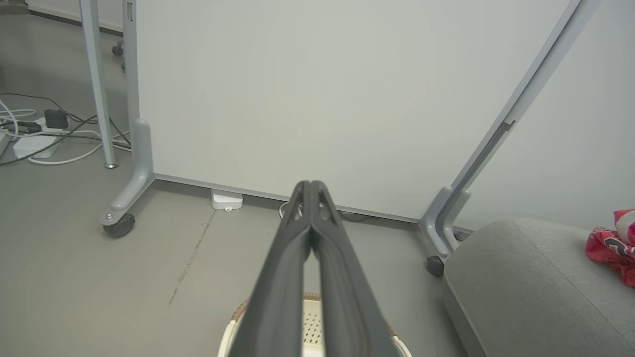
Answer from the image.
In camera coordinates, the spot at 78,258 has a depth of 52.8 centimetres.
The spot at 475,167 is at a depth of 79.5 centimetres.
The 3D distance between the spot at 496,175 and the spot at 115,75 comes to 212.5 centimetres.
Going straight from the spot at 81,91 to the spot at 73,125 covers 43.2 centimetres.
